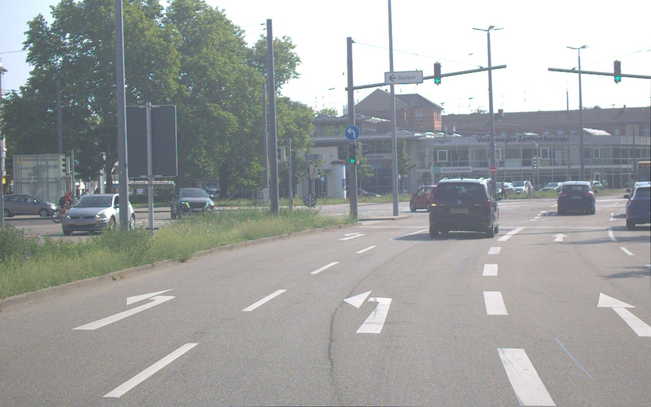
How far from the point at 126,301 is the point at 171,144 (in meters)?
11.3

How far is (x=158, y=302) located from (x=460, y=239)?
1727 cm

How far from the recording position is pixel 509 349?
10976 millimetres

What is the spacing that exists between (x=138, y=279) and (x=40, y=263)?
6.70 feet

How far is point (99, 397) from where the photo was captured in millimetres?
8421

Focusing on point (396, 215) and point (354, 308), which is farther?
point (396, 215)

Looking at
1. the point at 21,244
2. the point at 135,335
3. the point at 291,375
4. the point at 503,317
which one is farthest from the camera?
the point at 21,244

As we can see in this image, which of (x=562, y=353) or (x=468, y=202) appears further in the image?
(x=468, y=202)

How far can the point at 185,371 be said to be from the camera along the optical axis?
9.58 metres

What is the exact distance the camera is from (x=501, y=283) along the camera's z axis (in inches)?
726

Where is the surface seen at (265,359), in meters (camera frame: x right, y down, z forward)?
(-0.51, 1.41, 10.32)

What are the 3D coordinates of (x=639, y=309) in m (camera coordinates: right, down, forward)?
(3.99, 1.38, 14.66)

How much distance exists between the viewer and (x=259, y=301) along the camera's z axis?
15.3 m

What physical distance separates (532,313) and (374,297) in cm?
278

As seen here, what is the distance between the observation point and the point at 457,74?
148 ft

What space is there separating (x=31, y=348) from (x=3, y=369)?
1.42 metres

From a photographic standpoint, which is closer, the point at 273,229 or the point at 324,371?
the point at 324,371

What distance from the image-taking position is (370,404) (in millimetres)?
8134

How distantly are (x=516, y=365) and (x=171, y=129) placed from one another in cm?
1717

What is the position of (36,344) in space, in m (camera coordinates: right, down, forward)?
(-2.77, 1.39, 11.21)

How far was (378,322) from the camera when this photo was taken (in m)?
13.0

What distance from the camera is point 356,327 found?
1271cm

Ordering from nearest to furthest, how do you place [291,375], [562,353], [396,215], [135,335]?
[291,375] → [562,353] → [135,335] → [396,215]
